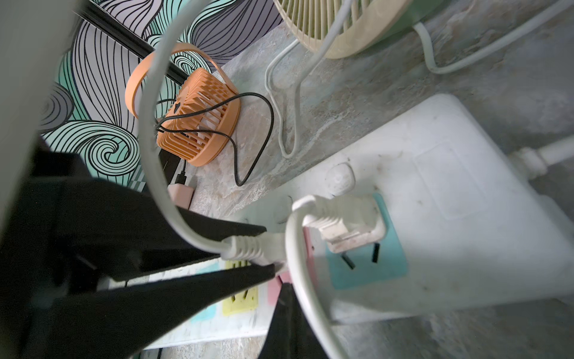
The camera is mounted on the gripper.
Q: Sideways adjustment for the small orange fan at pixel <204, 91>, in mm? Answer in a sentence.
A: To line the gripper up with the small orange fan at pixel <204, 91>, it needs to move 124 millimeters left.
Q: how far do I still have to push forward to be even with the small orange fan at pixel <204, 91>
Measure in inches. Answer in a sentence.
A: In the pointing direction, the distance still to close between the jaws and the small orange fan at pixel <204, 91> is 9 inches.
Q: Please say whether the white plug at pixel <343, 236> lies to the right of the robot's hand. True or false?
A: true
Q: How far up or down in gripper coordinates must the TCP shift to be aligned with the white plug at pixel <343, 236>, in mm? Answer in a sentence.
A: The gripper's vertical error to the white plug at pixel <343, 236>, expressed in its own frame, is 23 millimeters up.
